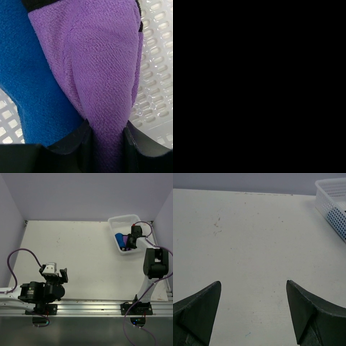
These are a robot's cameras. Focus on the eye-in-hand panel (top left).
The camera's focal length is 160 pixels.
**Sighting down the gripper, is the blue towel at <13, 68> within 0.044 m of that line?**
no

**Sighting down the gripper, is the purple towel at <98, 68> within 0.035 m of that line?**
no

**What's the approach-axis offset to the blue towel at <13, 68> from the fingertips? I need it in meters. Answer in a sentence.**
Depth-wise, along the approach, the blue towel at <13, 68> lies in front of the fingers by 0.009 m.

